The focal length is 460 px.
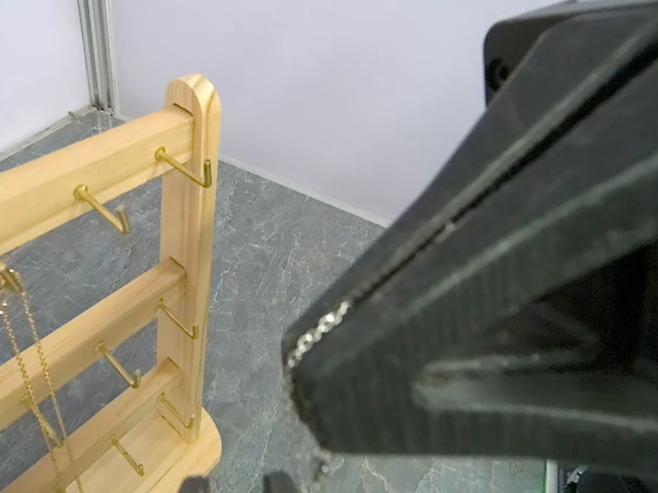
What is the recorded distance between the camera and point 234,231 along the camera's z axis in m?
0.57

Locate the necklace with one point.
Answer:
[319, 326]

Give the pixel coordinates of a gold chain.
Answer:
[1, 290]

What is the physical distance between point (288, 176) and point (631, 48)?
0.67 meters

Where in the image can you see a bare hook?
(116,220)

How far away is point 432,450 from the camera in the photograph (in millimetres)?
66

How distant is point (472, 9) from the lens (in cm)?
55.4

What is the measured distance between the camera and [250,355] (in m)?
0.45

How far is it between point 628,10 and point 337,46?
22.47 inches

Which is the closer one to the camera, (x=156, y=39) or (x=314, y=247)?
(x=314, y=247)

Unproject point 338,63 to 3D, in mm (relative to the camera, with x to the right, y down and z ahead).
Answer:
(7, -226, 621)

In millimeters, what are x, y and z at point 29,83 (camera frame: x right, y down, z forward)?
(-453, -233, 617)

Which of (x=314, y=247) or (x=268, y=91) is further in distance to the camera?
(x=268, y=91)

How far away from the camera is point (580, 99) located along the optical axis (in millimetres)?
70

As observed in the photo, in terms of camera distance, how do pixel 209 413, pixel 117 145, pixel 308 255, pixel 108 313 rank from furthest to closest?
1. pixel 308 255
2. pixel 209 413
3. pixel 108 313
4. pixel 117 145

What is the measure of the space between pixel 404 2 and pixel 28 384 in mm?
545

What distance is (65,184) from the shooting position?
6.24 inches

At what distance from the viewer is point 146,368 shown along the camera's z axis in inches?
15.96

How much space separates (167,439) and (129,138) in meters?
0.26

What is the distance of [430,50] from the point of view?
0.58 meters
